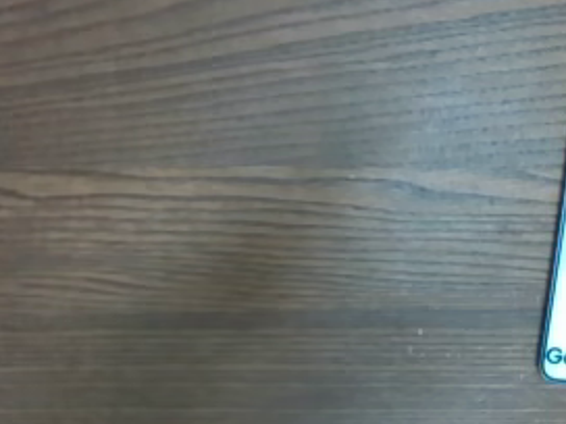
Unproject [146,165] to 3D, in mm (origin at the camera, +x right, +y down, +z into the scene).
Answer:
(-66, -22, 360)

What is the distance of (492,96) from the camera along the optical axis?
34.2cm

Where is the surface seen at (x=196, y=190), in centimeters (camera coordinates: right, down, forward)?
(-4.1, -1.0, 35.8)

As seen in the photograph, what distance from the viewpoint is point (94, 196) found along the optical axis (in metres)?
0.36

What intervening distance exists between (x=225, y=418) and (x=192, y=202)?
0.11m

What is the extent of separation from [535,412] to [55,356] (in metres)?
0.25

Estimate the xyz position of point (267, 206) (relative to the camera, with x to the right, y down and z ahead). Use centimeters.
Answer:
(-0.6, -0.2, 35.4)

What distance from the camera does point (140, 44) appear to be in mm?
360

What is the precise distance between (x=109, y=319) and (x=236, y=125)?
117mm

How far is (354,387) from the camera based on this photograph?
0.35 meters

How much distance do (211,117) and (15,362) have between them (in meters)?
0.16

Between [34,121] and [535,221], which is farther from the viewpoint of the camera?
[34,121]

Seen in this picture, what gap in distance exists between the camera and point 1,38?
367mm

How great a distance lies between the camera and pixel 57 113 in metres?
0.36

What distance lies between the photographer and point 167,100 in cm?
35.9

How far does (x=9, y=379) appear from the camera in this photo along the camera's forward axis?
0.37m

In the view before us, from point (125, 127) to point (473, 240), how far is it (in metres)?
0.18

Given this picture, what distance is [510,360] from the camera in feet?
1.12

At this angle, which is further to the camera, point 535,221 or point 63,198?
point 63,198

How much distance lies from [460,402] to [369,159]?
0.14 meters
